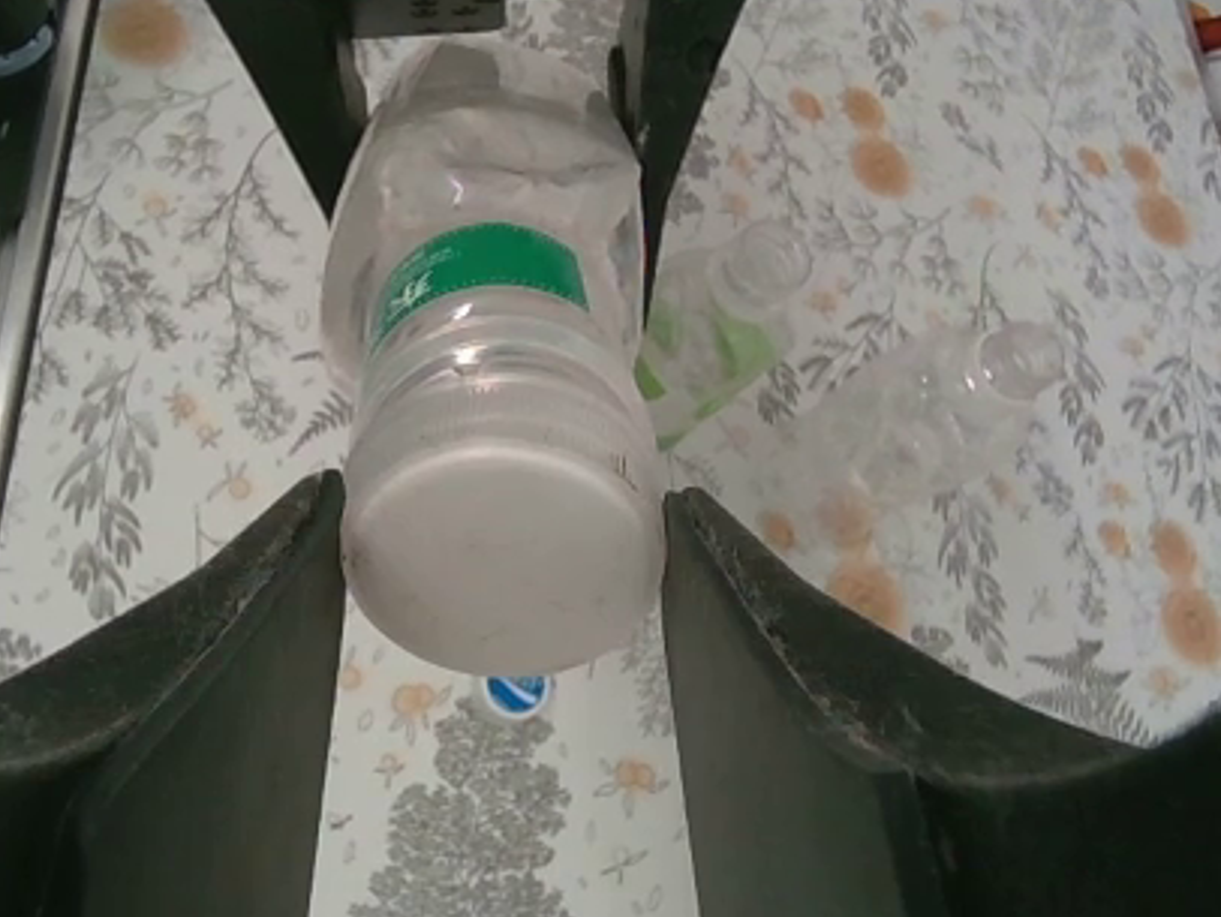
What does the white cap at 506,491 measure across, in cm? 3.7 cm.
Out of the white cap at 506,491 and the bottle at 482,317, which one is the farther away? The bottle.
